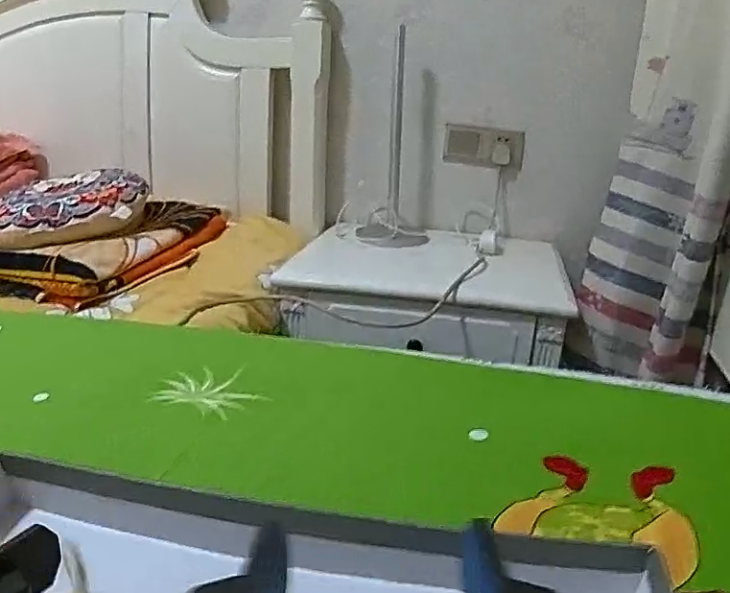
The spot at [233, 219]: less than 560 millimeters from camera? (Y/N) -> N
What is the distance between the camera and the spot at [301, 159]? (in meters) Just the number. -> 1.330
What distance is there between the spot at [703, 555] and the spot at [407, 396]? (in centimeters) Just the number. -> 19.4
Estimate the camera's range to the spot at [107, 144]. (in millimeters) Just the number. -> 1419
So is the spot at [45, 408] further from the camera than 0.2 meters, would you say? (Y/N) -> Y
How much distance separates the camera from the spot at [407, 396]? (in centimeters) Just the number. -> 35.4
